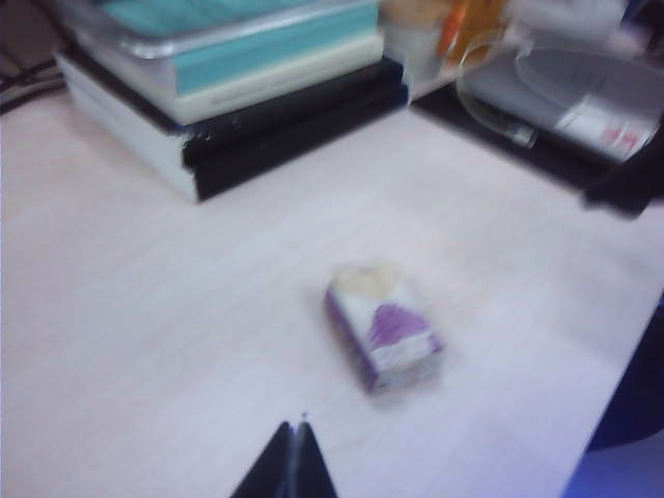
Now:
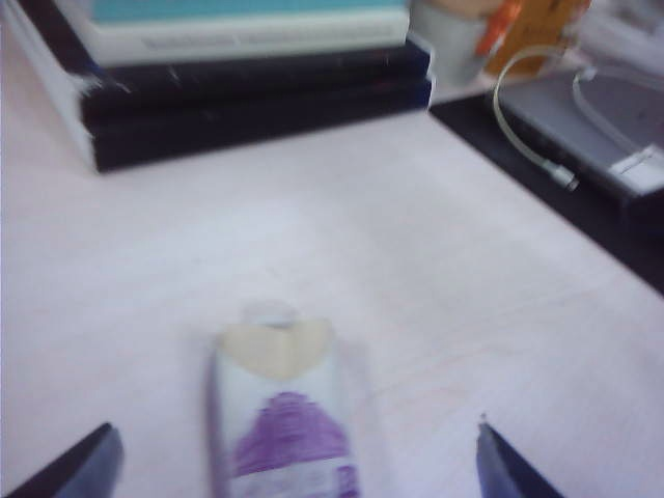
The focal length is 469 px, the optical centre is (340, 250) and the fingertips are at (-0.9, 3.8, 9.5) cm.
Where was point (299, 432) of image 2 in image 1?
[399, 323]
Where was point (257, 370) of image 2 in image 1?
[363, 296]
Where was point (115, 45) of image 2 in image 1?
[191, 107]
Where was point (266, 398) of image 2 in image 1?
[373, 310]
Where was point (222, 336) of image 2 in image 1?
[332, 282]
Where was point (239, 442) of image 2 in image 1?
[367, 334]
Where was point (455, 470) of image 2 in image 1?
[493, 337]
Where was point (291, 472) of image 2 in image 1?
[401, 344]
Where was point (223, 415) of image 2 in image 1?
[352, 322]
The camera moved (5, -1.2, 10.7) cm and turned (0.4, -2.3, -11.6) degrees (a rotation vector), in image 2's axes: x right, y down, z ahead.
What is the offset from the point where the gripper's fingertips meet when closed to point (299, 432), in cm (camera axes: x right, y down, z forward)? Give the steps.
Same point in image 1: (399, 323)
Lens distortion: small
With the camera's turn undone = (399, 323) rotated by (-0.4, 2.3, 11.6) degrees = (402, 339)
Parallax in x = 402 - 299 = 103 px
Pixels from centre = 402 - 340 = 62 px
Depth = (focal length · move right - pixels from centre · move ahead) / parallax = (469 · 5 - 62 · 10.7) / 103 = (2345 - 663.4) / 103 = 1681.6 / 103 = 16.3 cm
Right of the camera = (x - centre x) · depth / focal length = (299 - 340) · 16.3 / 469 = -1.4 cm
Down from the camera = (y - centre y) · depth / focal length = (432 - 250) · 16.3 / 469 = 6.3 cm
From the fingertips = (right, down, depth) - fingertips = (-1.4, 6.3, 16.3) - (-0.9, 3.8, 9.5) = (-0.5, 2.5, 6.8) cm
Is that point where the fingertips would close? no
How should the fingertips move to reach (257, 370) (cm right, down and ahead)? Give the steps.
Same point in image 1: (363, 296)
Lens distortion: small
With the camera's turn undone = (363, 296) rotated by (-0.4, 2.3, 11.6) degrees = (372, 305)
Parallax in x = 372 - 257 = 115 px
Pixels from centre = 372 - 340 = 32 px
Depth = (focal length · move right - pixels from centre · move ahead) / parallax = (469 · 5 - 32 · 10.7) / 115 = (2345 - 342.4) / 115 = 2002.6 / 115 = 17.4 cm
Right of the camera = (x - centre x) · depth / focal length = (257 - 340) · 17.4 / 469 = -3.1 cm
Down from the camera = (y - centre y) · depth / focal length = (370 - 250) · 17.4 / 469 = 4.5 cm
From the fingertips = (right, down, depth) - fingertips = (-3.1, 4.5, 17.4) - (-0.9, 3.8, 9.5) = (-2.2, 0.7, 7.9) cm
Is that point where the fingertips would close? no
